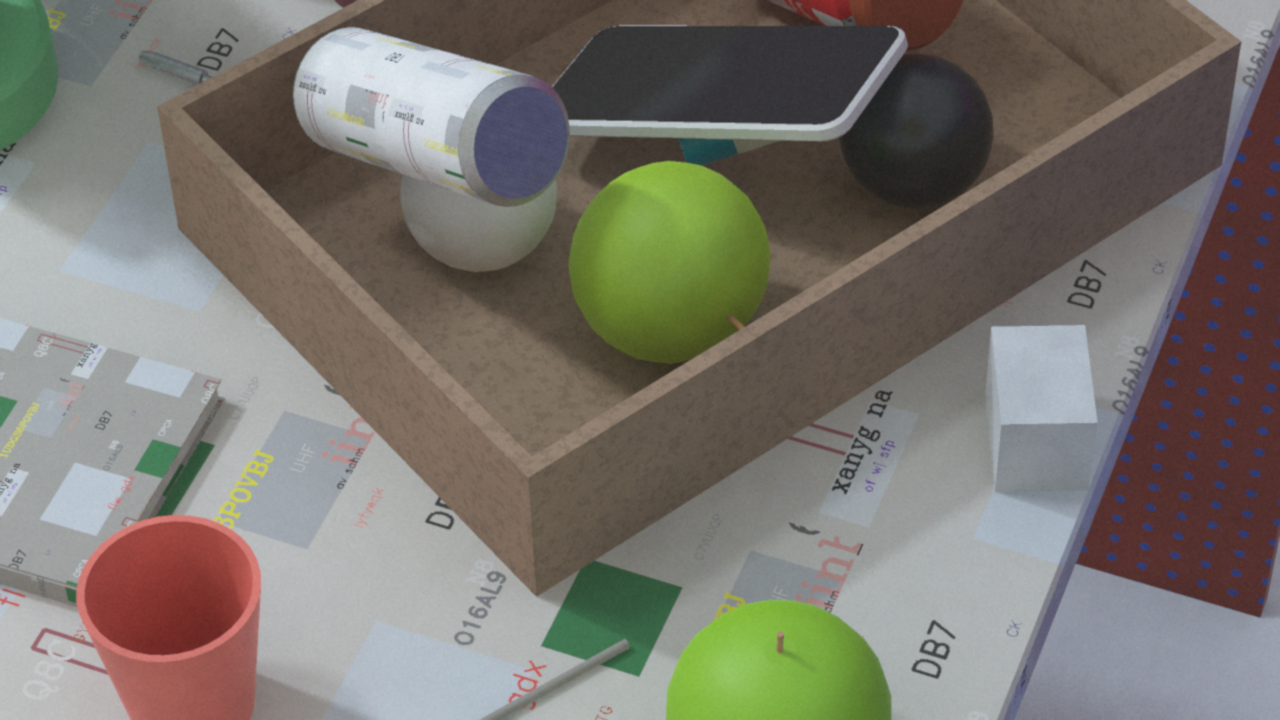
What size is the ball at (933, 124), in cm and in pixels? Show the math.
Physical size ≈ 6.5 cm
Endpoints: (878, 197), (971, 76)
Size in the image = sqrt((971 - 878)^2 + (197 - 76)^2) = 153 px
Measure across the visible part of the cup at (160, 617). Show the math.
Physical size ≈ 6.6 cm
Endpoints: (80, 617), (258, 617)
Size in the image = 258 - 80 = 178 px
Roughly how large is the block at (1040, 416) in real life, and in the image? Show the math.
Physical size ≈ 6.7 cm
Endpoints: (1039, 326), (1042, 490)
Size in the image = sqrt((1042 - 1039)^2 + (490 - 326)^2) = 164 px
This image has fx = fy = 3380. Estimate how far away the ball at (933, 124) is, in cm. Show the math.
Depth = focal length * physical size / size in the image = 3380 * 6.5 / 153 = 143.6 cm
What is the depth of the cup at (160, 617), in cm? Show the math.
Depth = focal length * physical size / size in the image = 3380 * 6.6 / 178 = 125.3 cm
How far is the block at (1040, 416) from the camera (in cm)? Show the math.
Depth = focal length * physical size / size in the image = 3380 * 6.7 / 164 = 138.1 cm
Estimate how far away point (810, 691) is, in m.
1.218
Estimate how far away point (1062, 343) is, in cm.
136.9
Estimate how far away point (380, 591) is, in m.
1.345
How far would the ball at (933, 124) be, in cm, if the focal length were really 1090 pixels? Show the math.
Depth = focal length * physical size / size in the image = 1090 * 6.5 / 153 = 46.3 cm
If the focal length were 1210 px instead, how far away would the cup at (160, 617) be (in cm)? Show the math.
Depth = focal length * physical size / size in the image = 1210 * 6.6 / 178 = 44.9 cm
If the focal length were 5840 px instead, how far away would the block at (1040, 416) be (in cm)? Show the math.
Depth = focal length * physical size / size in the image = 5840 * 6.7 / 164 = 238.6 cm
